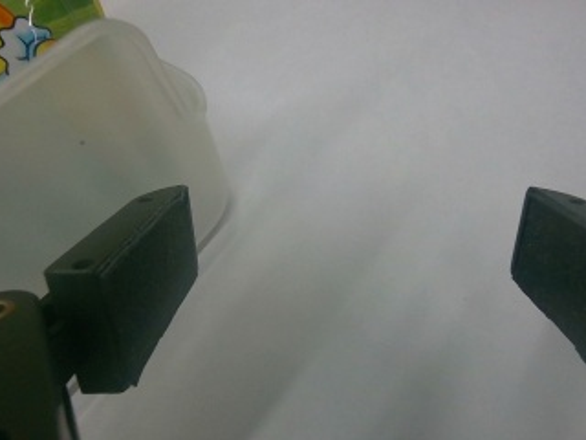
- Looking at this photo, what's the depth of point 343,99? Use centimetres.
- Around 19.1cm.
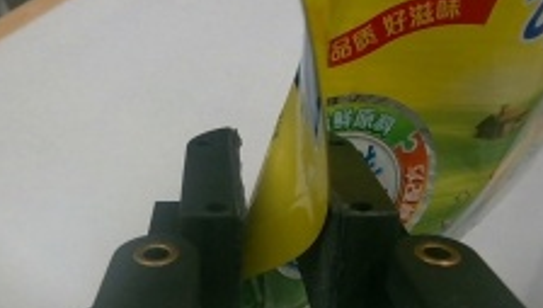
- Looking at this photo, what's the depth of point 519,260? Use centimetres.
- Around 25.5cm.
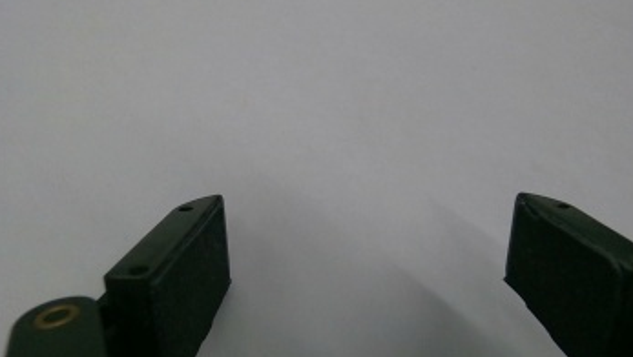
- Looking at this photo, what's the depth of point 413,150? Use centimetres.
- Around 15.5cm.
